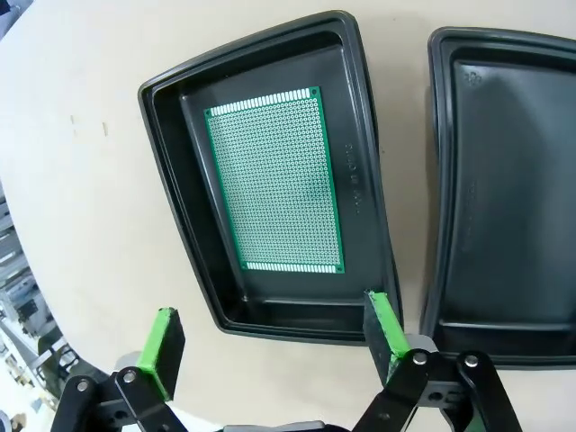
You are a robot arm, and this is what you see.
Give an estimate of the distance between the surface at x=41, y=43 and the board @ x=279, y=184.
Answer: 12.4 inches
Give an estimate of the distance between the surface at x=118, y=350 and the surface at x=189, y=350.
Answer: 6.8 inches
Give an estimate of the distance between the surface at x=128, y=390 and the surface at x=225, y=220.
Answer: 6.1 inches
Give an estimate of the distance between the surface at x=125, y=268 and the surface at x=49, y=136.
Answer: 6.9 inches
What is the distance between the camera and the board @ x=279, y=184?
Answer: 8.0 inches
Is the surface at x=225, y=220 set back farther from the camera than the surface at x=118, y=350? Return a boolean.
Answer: False
